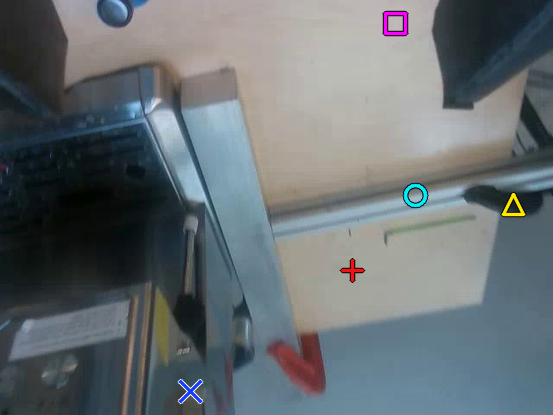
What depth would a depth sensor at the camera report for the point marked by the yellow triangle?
57.1 cm
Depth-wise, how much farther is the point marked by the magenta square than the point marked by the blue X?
11.4 cm
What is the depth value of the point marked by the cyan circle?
58.1 cm
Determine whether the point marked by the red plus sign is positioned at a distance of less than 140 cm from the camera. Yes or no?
yes
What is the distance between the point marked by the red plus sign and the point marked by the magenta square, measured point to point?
34.2 cm
